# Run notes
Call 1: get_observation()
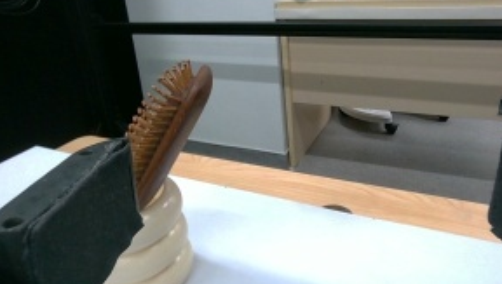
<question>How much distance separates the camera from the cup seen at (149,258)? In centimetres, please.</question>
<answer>Depth: 33.5 cm.</answer>
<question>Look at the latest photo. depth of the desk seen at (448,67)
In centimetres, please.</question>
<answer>It's roughly 126.1 cm from the lens.</answer>
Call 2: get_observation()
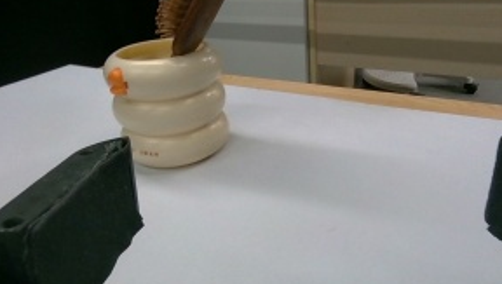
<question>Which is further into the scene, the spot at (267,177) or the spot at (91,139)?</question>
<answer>That's the spot at (91,139).</answer>
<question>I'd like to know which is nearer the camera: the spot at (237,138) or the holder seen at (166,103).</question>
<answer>That's the holder seen at (166,103).</answer>
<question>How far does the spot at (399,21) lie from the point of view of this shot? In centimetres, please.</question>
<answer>I'd estimate 133.7 cm.</answer>
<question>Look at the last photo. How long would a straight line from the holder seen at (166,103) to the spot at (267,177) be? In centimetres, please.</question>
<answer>I get 10.4 cm.</answer>
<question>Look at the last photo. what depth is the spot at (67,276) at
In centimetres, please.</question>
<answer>It's roughly 7.1 cm from the lens.</answer>
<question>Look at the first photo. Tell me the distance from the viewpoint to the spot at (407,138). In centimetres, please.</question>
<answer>Roughly 189.4 cm from the viewpoint.</answer>
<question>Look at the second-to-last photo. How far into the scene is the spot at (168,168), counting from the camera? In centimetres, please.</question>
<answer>That's 30.5 cm.</answer>
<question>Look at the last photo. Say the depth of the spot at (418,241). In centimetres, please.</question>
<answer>Looks like 23.6 cm.</answer>
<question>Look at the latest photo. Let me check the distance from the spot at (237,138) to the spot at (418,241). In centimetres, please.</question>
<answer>20.8 cm</answer>
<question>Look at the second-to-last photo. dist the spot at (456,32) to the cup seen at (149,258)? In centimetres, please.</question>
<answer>That's roughly 93.8 cm.</answer>
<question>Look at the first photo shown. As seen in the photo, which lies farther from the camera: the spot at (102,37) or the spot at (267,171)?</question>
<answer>Probably the spot at (102,37).</answer>
